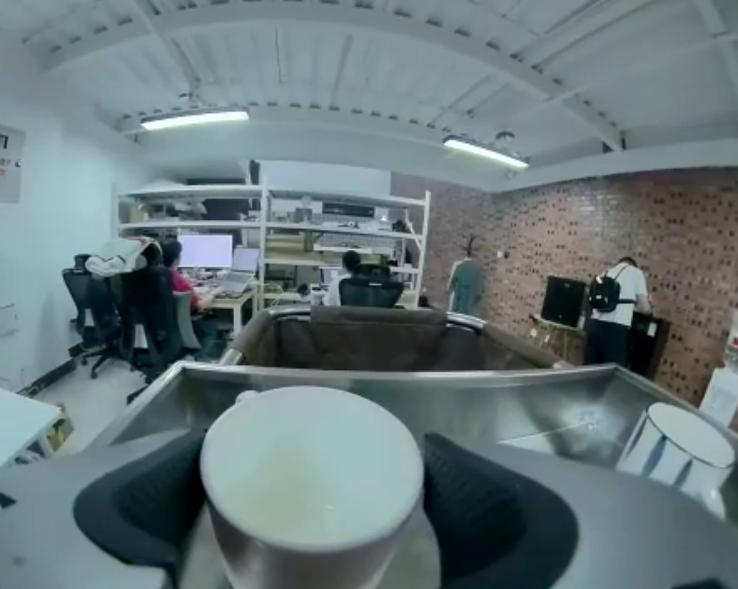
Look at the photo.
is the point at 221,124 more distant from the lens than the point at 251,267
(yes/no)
Yes
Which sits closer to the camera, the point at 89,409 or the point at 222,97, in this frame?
The point at 89,409
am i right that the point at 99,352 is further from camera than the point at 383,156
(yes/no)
No
